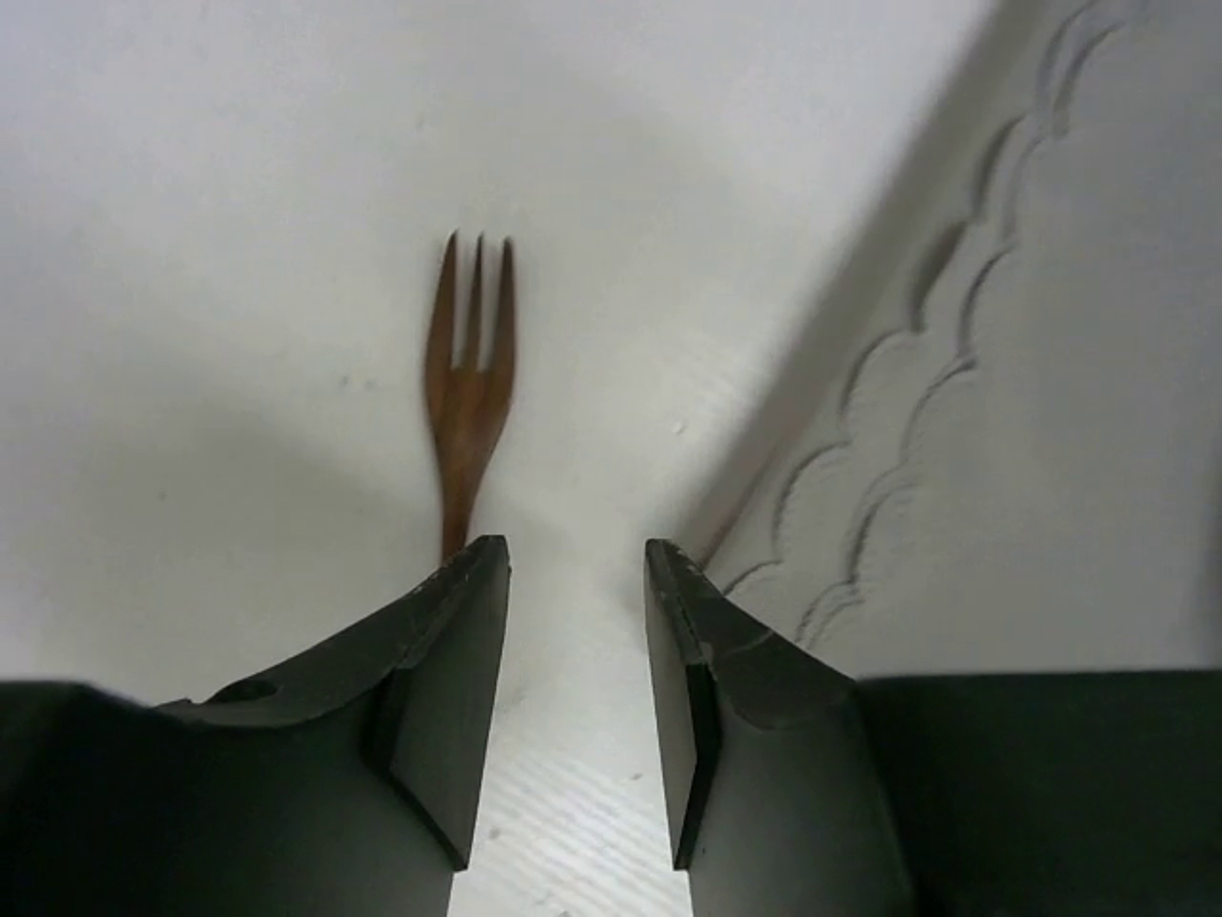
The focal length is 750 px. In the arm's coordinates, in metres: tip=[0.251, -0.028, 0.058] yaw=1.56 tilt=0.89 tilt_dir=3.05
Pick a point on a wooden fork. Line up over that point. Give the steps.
Wooden fork: at (468, 396)
Going straight down, the gripper lands at: (575, 529)
Gap right in the image ≈ -0.028 m
Gap up in the image ≈ 0.036 m
Image right, in the arm's axes = (cos(yaw), sin(yaw)) = (cos(1.56), sin(1.56)) = (0.011, 1.000)
Image up, in the arm's axes = (-sin(yaw), cos(yaw)) = (-1.000, 0.011)
Move = gap right * image right + gap up * image up = -0.028 * (0.011, 1.000) + 0.036 * (-1.000, 0.011) = (-0.036, -0.028) m
New position = tip + move = (0.251, -0.028) + (-0.036, -0.028) = (0.215, -0.056) m
Length of the move = sqrt((-0.036)^2 + (-0.028)^2) = 0.046 m
Lined up already (within 0.02 m)? 0.046 >= 0.02, so no
